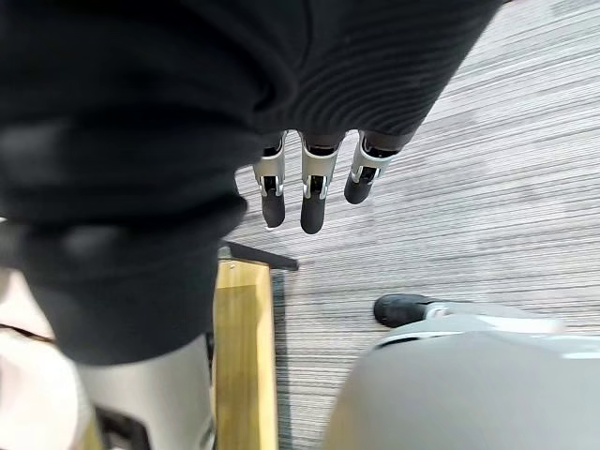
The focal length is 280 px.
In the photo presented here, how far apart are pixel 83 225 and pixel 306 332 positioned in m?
0.606

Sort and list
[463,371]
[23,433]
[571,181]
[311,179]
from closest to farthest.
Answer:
[463,371] < [311,179] < [23,433] < [571,181]

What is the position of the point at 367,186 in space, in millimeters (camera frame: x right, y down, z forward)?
(43, -29, 162)

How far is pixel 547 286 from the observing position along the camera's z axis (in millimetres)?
441

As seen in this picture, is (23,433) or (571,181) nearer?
(23,433)

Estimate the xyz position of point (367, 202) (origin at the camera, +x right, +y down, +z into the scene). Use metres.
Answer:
(0.156, -0.072, 0.588)

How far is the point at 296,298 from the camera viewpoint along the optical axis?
630mm

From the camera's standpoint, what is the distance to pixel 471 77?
53.9cm

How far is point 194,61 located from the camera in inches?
1.55

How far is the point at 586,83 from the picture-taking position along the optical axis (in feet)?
1.493

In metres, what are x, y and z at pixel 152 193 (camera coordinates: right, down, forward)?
(-0.023, -0.007, 0.045)

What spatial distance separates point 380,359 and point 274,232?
557 millimetres

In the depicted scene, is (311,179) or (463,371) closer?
(463,371)

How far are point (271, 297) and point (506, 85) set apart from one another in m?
0.589

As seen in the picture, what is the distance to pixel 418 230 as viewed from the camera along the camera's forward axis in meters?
0.536

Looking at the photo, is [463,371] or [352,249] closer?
[463,371]

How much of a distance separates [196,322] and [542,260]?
0.573m

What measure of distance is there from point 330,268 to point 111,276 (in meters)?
0.573

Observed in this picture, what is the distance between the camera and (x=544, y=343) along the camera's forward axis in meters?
0.144

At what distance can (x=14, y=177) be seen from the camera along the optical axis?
0.126 ft

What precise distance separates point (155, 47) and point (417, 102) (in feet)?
0.216

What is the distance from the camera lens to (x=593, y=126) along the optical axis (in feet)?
1.453

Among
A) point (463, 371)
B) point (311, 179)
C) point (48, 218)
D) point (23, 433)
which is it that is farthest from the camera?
point (23, 433)
